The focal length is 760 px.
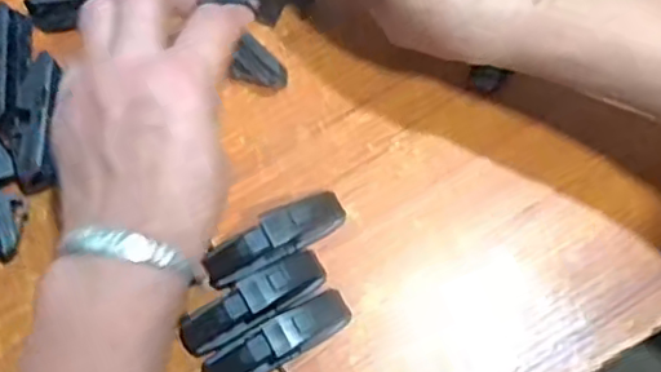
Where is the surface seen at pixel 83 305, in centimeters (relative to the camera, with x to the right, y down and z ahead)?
(-9.3, 4.5, 28.2)

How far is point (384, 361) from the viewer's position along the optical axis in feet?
1.23

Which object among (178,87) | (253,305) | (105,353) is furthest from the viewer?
(253,305)

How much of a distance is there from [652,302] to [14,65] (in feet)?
1.18

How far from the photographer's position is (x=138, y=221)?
0.992 feet

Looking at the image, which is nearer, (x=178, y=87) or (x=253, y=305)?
(x=178, y=87)

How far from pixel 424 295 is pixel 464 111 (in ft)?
0.34

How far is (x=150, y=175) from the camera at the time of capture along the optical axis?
1.004 ft

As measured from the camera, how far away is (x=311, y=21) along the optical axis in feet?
1.41

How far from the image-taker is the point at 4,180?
393 millimetres

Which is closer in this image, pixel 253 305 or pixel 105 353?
pixel 105 353

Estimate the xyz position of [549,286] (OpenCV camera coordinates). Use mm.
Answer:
(111, 51, 387)

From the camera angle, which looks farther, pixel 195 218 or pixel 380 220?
pixel 380 220

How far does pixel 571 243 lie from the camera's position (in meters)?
0.39

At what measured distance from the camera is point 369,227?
15.47 inches

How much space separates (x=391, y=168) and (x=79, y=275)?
0.18m

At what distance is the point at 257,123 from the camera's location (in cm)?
41.4

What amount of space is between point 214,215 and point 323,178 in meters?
0.09

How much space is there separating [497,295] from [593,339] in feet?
0.17

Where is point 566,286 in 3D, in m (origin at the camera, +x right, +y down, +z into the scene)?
(0.120, 0.051, 0.388)

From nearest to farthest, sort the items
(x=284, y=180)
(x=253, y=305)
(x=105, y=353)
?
(x=105, y=353)
(x=253, y=305)
(x=284, y=180)

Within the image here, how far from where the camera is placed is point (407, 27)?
0.35 metres
